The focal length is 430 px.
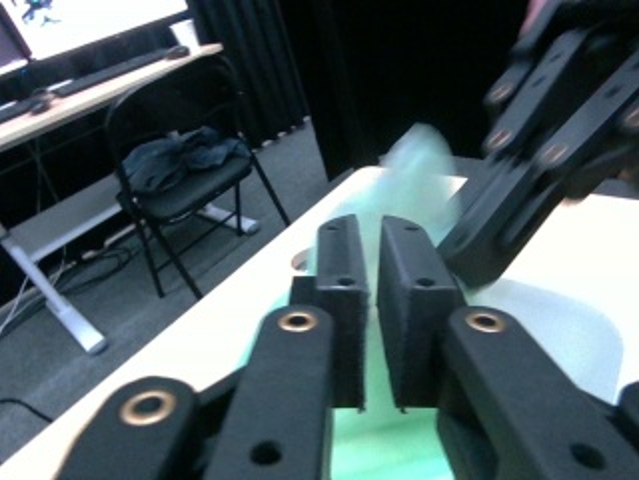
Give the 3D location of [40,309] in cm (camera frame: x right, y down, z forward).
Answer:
(-117.8, 29.2, 183.6)

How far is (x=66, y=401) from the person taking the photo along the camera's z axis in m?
1.365

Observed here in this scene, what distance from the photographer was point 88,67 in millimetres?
1717

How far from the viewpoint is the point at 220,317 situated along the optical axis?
53.6 cm

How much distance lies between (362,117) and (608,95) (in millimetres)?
1462

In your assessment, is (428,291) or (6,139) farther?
(6,139)

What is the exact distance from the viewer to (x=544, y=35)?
0.538 feet

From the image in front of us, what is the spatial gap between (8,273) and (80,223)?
1.270 ft

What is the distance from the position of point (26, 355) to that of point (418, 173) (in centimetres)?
190.9

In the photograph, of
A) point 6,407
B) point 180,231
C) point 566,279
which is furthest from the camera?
point 180,231

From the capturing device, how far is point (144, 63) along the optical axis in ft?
4.960

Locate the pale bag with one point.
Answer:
[546,333]

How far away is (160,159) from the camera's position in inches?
52.79

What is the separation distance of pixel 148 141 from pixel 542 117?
1425 mm

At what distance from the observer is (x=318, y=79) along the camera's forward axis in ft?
5.072

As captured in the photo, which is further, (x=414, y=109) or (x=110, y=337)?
(x=110, y=337)

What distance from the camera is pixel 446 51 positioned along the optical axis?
1227 mm

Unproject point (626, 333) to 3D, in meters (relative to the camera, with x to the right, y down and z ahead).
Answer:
(0.271, 0.082, 0.375)
